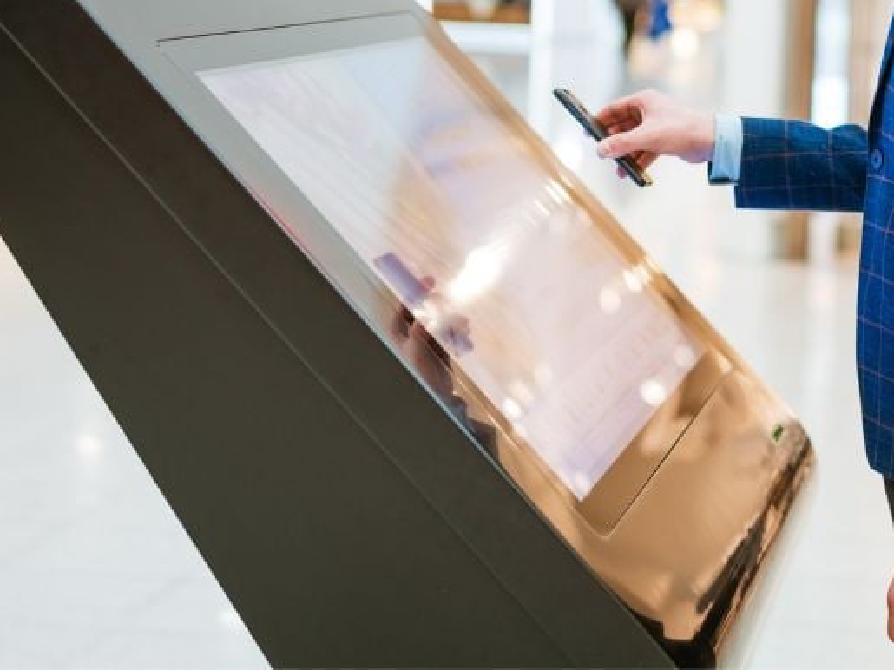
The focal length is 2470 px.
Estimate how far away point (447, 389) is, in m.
1.939
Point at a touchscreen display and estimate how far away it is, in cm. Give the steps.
Position in the image: (474, 243)
Edges: (290, 59), (648, 417)
Span in the image = sqrt((648 - 290)^2 + (417 - 59)^2) = 506 px
Actual span: about 46.7 cm
Distance from the camera = focal length * actual span / span in the image = 2470 * 46.7 / 506 = 228.0 cm
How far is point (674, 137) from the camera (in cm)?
254.3
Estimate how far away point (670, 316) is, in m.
2.591
